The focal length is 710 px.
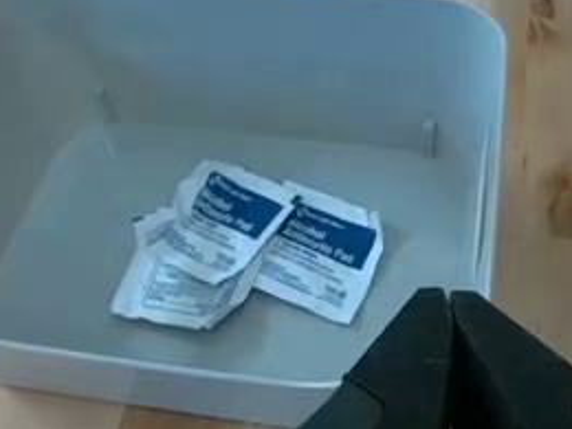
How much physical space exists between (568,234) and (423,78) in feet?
0.28

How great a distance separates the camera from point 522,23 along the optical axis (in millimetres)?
347

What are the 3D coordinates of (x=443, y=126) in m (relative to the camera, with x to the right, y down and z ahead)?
(0.065, -0.036, 0.288)

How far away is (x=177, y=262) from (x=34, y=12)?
0.11 meters

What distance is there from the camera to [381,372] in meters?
0.08

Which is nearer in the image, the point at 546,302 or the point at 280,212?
the point at 546,302

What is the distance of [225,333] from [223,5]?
0.12 meters

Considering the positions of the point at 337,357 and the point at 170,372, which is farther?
the point at 337,357

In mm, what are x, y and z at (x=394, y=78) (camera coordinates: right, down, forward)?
(43, -54, 276)

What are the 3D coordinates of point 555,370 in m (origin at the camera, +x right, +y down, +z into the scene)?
(0.030, 0.017, 0.075)

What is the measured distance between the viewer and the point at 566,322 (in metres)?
0.26

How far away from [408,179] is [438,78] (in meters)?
0.05

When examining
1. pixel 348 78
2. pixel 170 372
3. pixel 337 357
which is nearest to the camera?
pixel 170 372

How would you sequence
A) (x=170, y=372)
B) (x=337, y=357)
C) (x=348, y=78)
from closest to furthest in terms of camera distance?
(x=170, y=372), (x=337, y=357), (x=348, y=78)

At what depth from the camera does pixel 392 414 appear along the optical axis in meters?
0.07

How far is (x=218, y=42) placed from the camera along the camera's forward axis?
28.4cm

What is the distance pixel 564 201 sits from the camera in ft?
0.93

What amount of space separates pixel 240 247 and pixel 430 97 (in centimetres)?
9.4

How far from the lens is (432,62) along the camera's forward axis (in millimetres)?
264

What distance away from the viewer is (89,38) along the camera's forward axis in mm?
296

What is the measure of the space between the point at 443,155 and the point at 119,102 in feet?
0.47

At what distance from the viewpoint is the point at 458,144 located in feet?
0.95

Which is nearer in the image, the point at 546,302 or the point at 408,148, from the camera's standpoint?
the point at 546,302
